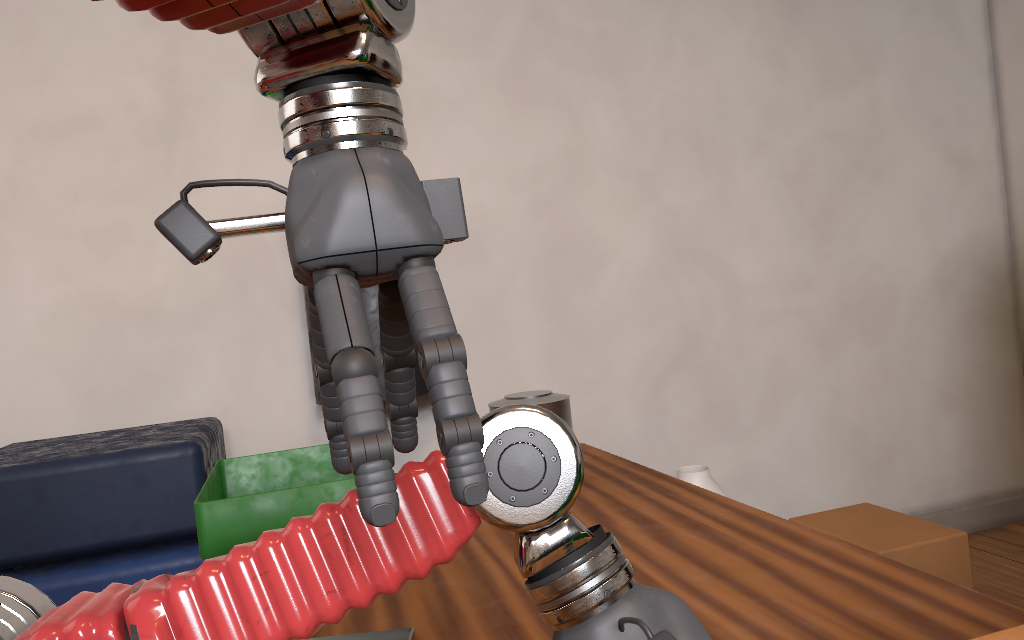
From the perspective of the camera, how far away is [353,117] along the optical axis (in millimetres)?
356

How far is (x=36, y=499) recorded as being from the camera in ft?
5.242

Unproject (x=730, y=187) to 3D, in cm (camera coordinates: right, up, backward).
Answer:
(77.6, 47.0, -275.9)

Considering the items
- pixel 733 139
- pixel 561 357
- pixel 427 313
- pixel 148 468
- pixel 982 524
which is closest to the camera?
pixel 427 313

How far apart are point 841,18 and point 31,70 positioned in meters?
2.702

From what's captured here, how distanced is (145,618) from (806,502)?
2.780m

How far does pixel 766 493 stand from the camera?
2781mm

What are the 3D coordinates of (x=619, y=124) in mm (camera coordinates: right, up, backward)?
(366, 665, -2644)

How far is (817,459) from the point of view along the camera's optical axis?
2842 millimetres

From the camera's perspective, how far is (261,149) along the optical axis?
91.42 inches

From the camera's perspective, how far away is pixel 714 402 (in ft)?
8.953

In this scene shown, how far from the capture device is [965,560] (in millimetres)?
2151

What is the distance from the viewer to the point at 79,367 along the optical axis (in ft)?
7.149

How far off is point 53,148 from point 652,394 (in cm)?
197.1

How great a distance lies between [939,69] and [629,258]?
4.991 ft

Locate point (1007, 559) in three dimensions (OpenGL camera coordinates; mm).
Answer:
(1688, -816, -2648)

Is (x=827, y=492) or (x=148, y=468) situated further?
(x=827, y=492)

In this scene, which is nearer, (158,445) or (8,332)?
(158,445)

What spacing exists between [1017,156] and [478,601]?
10.137 ft

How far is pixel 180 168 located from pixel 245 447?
0.837 metres

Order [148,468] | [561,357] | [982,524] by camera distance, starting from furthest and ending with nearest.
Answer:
1. [982,524]
2. [561,357]
3. [148,468]

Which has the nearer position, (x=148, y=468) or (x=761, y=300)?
(x=148, y=468)

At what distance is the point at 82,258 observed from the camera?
2185mm
